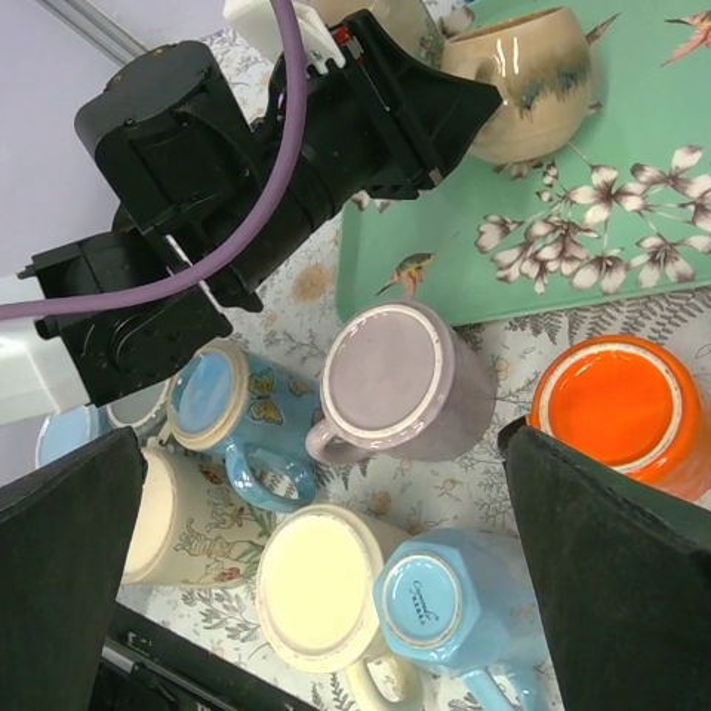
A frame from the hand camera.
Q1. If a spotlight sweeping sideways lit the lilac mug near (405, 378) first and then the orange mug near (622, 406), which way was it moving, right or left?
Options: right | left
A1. right

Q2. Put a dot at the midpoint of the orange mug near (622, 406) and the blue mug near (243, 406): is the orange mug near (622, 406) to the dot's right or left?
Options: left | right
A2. right

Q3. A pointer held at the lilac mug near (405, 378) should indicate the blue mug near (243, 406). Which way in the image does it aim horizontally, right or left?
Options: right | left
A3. left

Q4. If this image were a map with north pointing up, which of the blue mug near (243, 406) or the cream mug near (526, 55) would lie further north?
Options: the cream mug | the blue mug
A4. the cream mug

